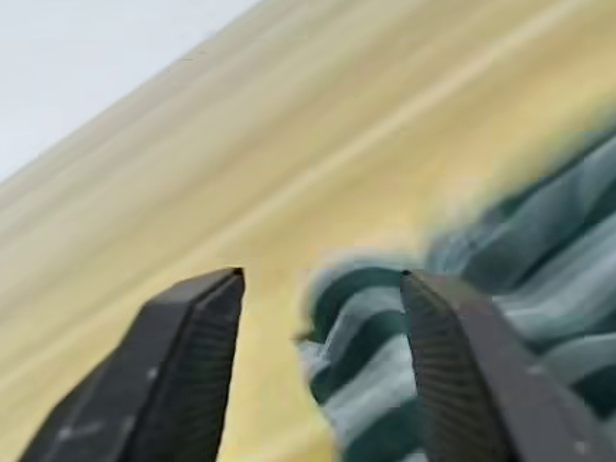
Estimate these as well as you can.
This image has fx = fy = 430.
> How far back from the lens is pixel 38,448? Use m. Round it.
Approximately 0.05 m.
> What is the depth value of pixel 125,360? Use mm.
About 63 mm from the camera.
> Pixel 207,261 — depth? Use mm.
It's 236 mm away.
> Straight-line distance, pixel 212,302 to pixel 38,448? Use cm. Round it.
They're about 3 cm apart.
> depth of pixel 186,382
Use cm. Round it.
It's about 7 cm away.
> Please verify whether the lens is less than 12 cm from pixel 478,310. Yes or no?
Yes
